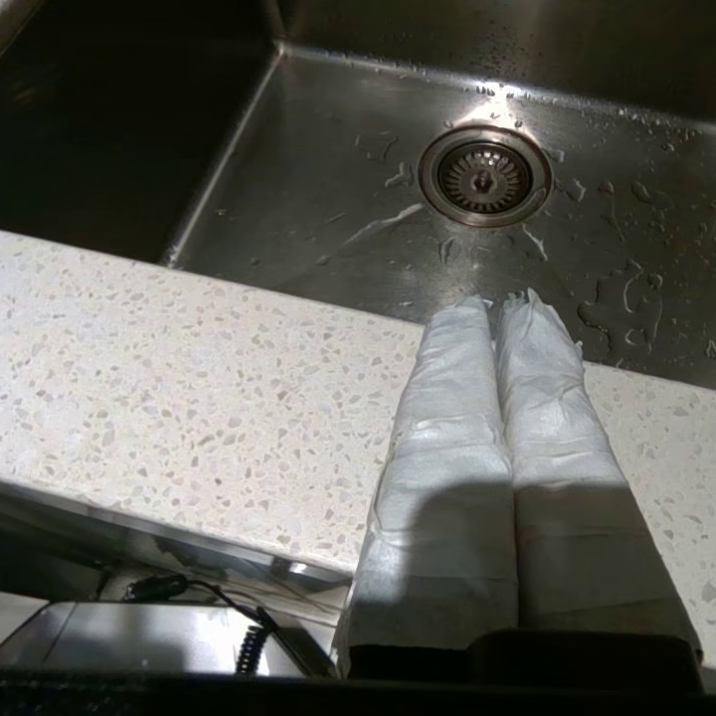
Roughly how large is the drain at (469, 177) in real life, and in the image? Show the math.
Physical size ≈ 11.9 cm
Opposite edges: (420, 177), (548, 177)
Size in pixels = 548 − 420 = 128 px
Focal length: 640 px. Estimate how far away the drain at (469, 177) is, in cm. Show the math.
Depth = focal length × physical size ÷ size in pixels = 640 × 11.9 ÷ 128 = 59.5 cm
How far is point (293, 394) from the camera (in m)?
0.25
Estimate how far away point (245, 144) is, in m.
0.61
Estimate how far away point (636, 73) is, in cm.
59.0
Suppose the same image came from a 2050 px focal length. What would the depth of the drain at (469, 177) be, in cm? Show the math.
Depth = focal length × physical size ÷ size in pixels = 2050 × 11.9 ÷ 128 = 190.6 cm
